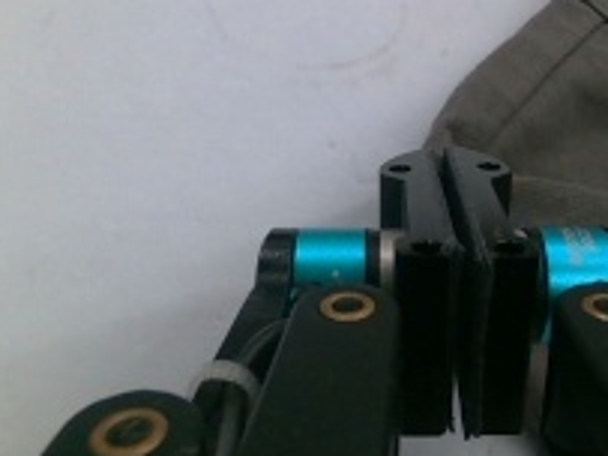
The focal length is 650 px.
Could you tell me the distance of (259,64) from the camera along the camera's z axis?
0.15 m

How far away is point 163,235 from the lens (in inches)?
4.93

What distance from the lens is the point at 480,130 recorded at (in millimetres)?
128

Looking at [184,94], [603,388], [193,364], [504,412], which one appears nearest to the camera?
[603,388]

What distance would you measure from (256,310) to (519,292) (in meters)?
0.03

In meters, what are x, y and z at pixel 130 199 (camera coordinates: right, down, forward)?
(-0.033, -0.006, 0.129)

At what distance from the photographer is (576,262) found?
0.08m

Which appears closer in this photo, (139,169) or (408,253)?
(408,253)

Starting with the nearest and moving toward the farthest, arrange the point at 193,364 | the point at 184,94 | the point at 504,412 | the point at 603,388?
the point at 603,388 → the point at 504,412 → the point at 193,364 → the point at 184,94

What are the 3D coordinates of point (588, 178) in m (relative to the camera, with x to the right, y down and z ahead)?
(0.058, -0.010, 0.126)

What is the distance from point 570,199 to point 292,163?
5.6 centimetres

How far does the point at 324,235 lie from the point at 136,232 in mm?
49

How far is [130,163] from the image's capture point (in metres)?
0.13

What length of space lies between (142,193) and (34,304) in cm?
2.8

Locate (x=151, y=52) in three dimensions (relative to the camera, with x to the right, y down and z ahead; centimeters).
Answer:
(-3.4, -3.9, 14.9)

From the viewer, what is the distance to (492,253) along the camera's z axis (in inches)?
3.08

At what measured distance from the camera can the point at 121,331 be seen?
115 millimetres

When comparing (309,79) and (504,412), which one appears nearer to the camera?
(504,412)

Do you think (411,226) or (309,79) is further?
(309,79)

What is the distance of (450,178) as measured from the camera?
3.89 inches

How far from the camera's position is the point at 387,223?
0.333 ft

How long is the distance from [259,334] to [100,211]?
0.198ft

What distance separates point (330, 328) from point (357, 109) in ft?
0.27
